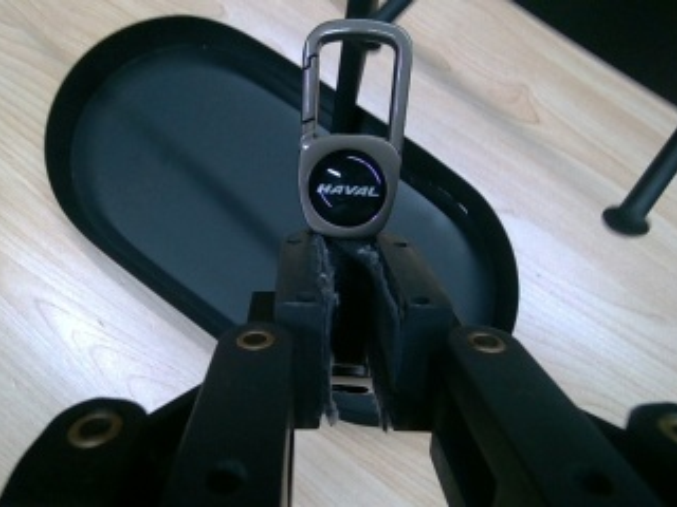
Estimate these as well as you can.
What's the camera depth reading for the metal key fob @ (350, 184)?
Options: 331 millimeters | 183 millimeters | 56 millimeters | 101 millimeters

101 millimeters

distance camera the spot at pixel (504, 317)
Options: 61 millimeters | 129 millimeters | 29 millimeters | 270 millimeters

270 millimeters

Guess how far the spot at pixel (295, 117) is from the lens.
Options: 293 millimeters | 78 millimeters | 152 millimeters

293 millimeters

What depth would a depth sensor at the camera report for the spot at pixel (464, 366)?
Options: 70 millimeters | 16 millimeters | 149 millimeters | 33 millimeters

70 millimeters

